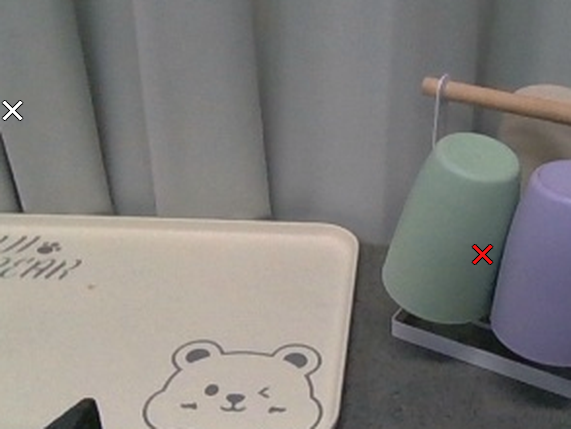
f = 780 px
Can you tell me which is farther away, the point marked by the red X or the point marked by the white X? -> The point marked by the white X.
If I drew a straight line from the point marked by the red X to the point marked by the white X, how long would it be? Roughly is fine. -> About 16 in.
